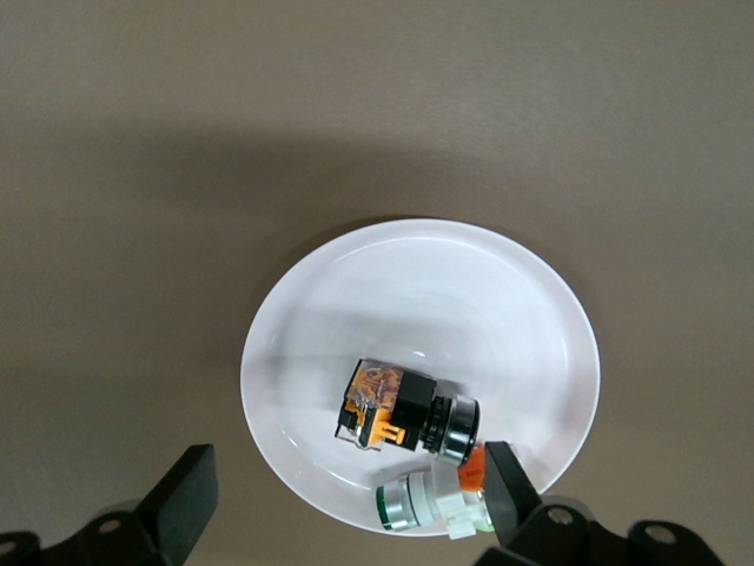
Query: Before approaching the white plate near (x=518, y=318), how far must I move horizontally and vertically to be lined up? Round it. Spell it out.
Result: Right by eight centimetres, then up by three centimetres.
Query: How far forward until the jaws are level with the white plate near (x=518, y=318)? Round it. Spell it out.
Result: Eight centimetres.
Query: Is the arm lined up on the orange switch near (x=407, y=410), give or take 4.7 centimetres?
Result: Yes.
Query: From the tips of the fingers, how far forward along the approach axis is the orange switch near (x=407, y=410)? Round it. Spell it out.
Result: Five centimetres.
